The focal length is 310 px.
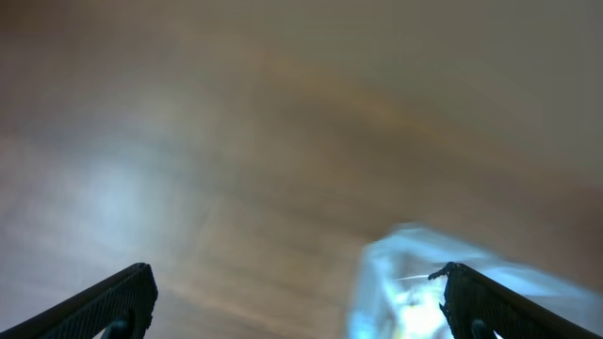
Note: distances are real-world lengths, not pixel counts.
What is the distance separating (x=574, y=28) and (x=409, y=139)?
228 millimetres

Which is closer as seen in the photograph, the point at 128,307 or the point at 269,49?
the point at 128,307

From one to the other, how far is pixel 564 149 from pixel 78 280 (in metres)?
0.707

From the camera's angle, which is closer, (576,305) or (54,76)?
(576,305)

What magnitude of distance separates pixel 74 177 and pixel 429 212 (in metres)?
0.477

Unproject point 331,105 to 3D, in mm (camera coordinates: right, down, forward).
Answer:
(44, -100, 477)

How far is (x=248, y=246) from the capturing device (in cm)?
38.6

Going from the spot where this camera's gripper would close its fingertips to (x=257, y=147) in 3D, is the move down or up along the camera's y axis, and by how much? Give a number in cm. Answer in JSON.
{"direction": "up", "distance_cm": 6.6}

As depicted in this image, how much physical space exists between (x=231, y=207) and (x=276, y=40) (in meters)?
0.269

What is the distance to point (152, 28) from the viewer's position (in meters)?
0.455

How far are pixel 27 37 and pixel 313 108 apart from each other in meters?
0.404

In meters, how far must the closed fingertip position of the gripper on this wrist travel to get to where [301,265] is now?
0.310

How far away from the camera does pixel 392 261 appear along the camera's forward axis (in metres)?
0.418

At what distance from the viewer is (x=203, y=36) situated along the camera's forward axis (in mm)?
469

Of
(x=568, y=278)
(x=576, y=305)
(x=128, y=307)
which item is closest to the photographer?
(x=128, y=307)

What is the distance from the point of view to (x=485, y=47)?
37.2 cm

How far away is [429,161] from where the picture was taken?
48.3 cm

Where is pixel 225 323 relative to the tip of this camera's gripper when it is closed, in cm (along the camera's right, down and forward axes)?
(-8.8, 14.4, 25.8)

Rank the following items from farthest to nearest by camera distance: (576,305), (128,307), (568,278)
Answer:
(568,278) > (576,305) > (128,307)

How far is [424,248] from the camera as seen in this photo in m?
0.433

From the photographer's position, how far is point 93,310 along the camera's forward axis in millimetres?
69

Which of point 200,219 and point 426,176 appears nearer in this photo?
point 200,219

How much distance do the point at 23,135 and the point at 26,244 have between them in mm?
136

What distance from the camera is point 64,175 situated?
0.368 m

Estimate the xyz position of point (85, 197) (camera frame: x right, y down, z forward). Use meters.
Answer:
(-0.262, 0.032, 0.365)

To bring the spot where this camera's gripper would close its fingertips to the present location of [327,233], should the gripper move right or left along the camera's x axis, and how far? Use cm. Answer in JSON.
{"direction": "right", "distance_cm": 3.4}

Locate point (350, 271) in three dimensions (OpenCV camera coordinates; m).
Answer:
(0.064, 0.134, 0.403)
